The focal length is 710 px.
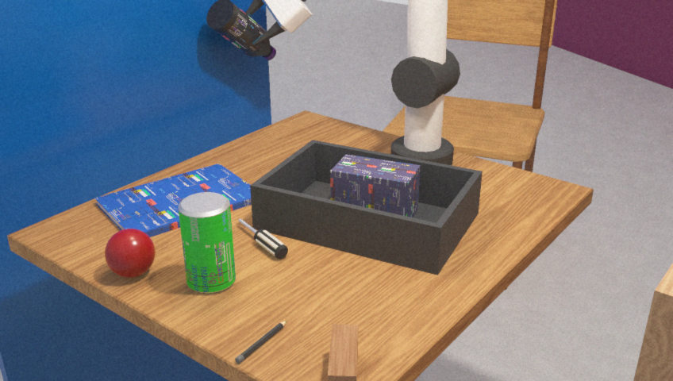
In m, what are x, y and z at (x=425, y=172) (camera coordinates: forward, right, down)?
(1.139, 0.144, -0.029)

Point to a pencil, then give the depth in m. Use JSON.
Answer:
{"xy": [259, 342], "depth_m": 0.837}

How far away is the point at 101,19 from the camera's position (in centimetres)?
124.1

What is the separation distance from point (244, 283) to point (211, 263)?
66mm

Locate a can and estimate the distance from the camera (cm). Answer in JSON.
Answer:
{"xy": [207, 242], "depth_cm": 90.1}

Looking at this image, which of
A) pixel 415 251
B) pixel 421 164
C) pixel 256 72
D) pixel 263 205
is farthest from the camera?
pixel 256 72

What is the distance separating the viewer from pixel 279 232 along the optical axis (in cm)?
107.5

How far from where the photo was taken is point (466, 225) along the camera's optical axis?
1.077 meters

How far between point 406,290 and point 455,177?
25.0 cm

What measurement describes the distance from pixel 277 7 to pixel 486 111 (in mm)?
1076

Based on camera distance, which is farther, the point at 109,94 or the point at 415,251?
the point at 109,94

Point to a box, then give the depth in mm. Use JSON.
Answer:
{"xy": [376, 184], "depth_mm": 1077}

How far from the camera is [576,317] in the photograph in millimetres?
2052

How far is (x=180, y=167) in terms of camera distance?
1305mm

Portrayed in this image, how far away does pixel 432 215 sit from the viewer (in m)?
1.127

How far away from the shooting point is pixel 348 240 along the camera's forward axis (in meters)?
1.022

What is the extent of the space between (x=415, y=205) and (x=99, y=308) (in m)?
0.698

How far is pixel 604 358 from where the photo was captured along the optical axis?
6.207 feet

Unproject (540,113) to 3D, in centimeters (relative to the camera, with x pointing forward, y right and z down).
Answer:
(226.1, 65.0, -24.7)

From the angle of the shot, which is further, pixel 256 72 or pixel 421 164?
pixel 256 72

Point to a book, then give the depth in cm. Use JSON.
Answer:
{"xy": [165, 196], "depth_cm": 117.2}
